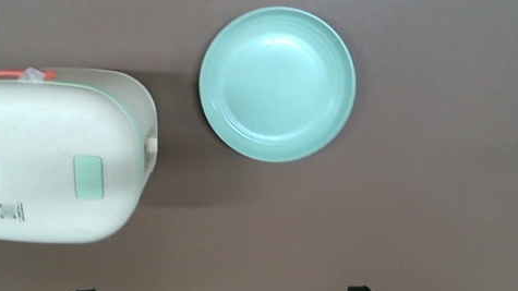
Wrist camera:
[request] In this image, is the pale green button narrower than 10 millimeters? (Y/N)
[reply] N
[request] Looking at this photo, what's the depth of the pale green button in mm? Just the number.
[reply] 393
